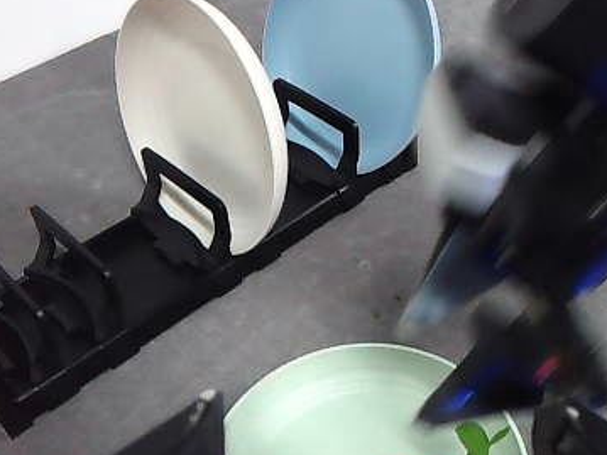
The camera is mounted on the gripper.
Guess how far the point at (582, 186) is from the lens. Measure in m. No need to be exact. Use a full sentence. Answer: Looking through the camera, the point at (582, 186) is about 0.30 metres away.
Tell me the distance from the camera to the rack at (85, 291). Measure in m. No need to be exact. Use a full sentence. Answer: From the viewpoint of this photo, the rack at (85, 291) is 0.60 metres away.
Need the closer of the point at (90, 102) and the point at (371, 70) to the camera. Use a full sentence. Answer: Comparing the point at (90, 102) with the point at (371, 70), the nearer to the camera is the point at (371, 70).
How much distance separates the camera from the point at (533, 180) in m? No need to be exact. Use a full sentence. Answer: From the viewpoint of this photo, the point at (533, 180) is 0.31 metres away.
